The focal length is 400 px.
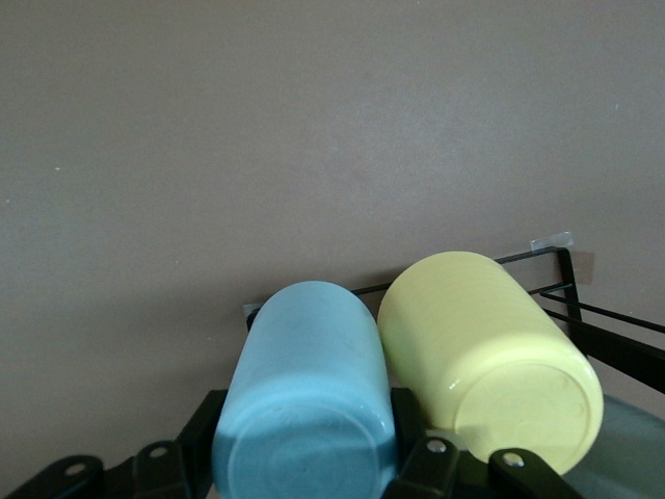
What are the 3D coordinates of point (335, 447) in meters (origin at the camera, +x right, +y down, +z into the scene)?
(0.000, 0.059, 0.123)

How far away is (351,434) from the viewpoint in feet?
0.402

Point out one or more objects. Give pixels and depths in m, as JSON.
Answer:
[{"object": "blue cup", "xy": [308, 391], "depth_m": 0.123}]

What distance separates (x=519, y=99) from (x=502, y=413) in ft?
0.759

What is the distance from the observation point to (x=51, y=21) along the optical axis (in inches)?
10.36

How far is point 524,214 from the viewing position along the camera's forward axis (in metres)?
0.286

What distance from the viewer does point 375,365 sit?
0.153 meters

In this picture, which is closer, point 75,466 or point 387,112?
point 75,466

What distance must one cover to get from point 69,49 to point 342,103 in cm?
18.5

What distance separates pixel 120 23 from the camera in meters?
0.265

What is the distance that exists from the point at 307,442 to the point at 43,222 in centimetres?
25.6

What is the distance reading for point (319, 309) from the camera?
0.590 ft

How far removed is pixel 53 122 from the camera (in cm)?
26.8

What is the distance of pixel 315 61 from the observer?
0.272 meters

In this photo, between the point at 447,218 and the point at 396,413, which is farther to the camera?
the point at 447,218

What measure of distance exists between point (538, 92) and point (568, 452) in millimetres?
241

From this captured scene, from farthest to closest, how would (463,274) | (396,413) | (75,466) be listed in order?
(463,274) → (396,413) → (75,466)

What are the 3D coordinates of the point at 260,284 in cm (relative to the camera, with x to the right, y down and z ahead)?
(-5.3, 2.1, 28.3)
